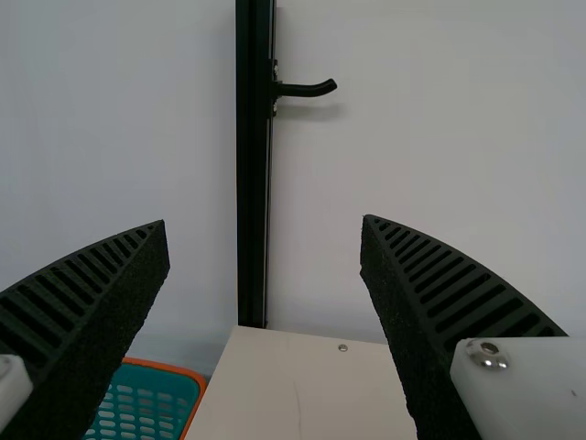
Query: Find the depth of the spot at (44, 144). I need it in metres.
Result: About 0.541 m.
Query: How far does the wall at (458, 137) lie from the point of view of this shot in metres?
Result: About 0.483 m.
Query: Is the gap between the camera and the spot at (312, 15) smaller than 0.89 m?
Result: Yes.
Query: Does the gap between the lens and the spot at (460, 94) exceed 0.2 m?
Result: Yes.
